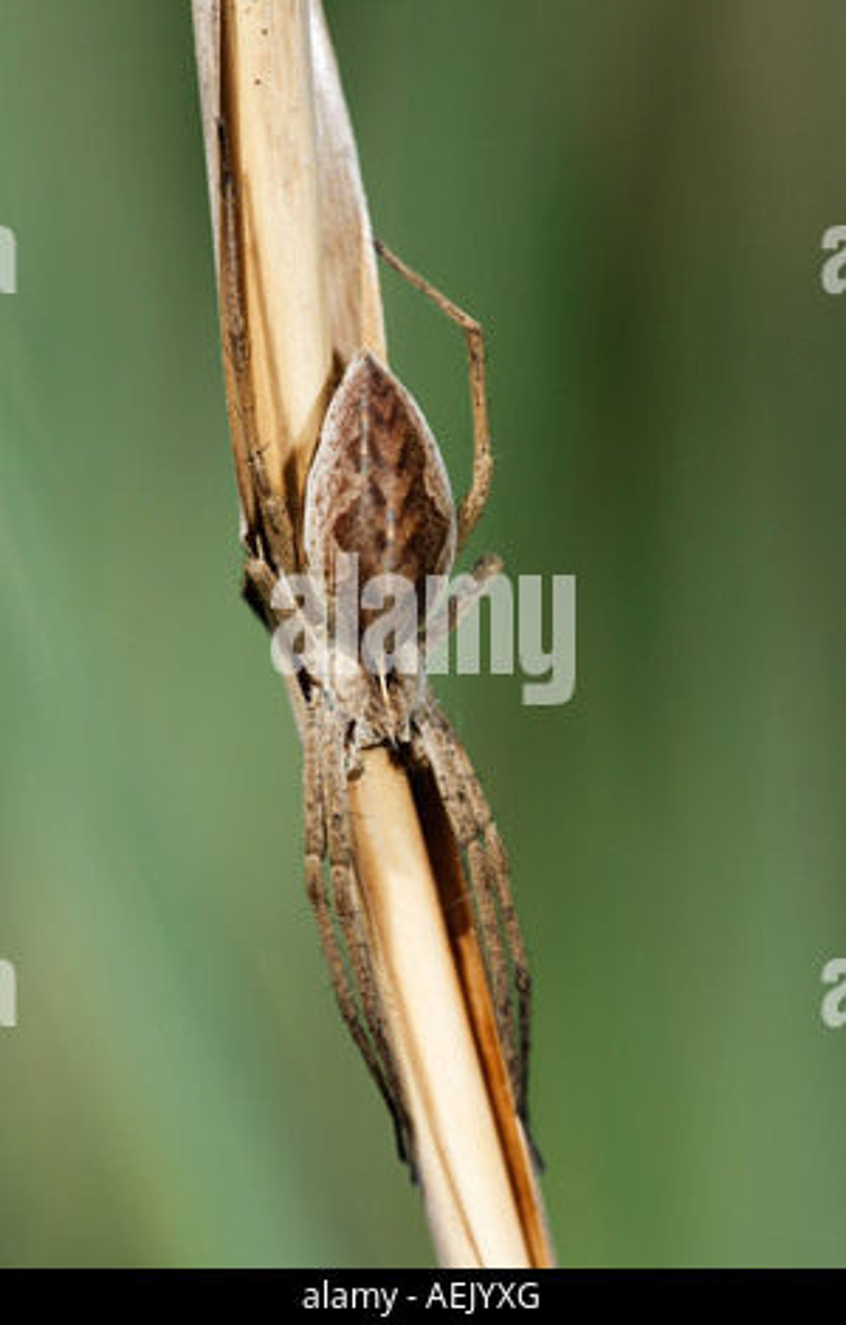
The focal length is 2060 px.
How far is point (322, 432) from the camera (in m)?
0.078
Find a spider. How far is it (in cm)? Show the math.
Pixel: (356, 697)
Edges: (221, 131), (407, 1154)
Apparent size = sqrt((407 - 221)^2 + (1154 - 131)^2) = 1040 px
Physical size ≈ 4.3 cm
Distance from the camera = focal length * physical size / apparent size = 2060 * 4.3 / 1040 = 8.5 cm
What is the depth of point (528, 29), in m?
0.088
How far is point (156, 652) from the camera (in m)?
0.086
